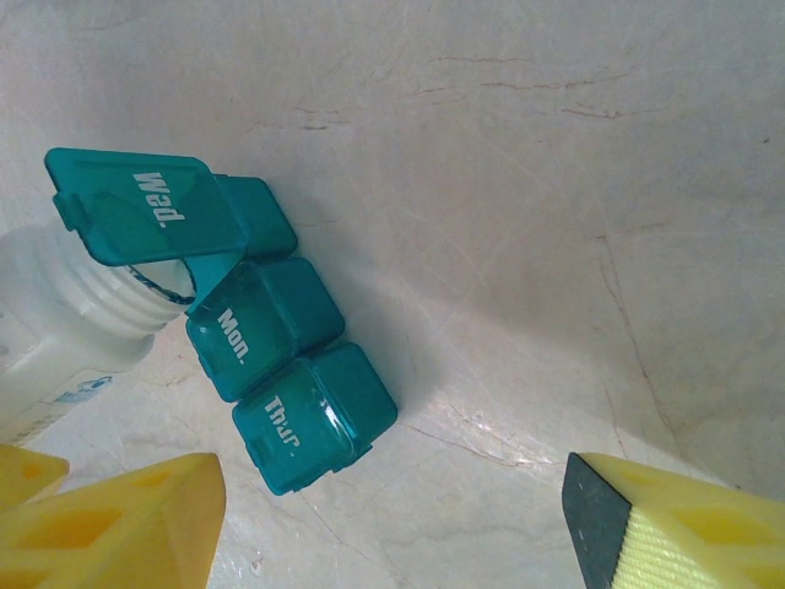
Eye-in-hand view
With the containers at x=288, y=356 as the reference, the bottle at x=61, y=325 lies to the left in the picture.
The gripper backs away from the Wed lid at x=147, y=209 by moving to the right.
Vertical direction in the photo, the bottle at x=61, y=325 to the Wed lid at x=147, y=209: up.
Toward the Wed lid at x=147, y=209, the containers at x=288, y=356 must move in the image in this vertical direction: up.
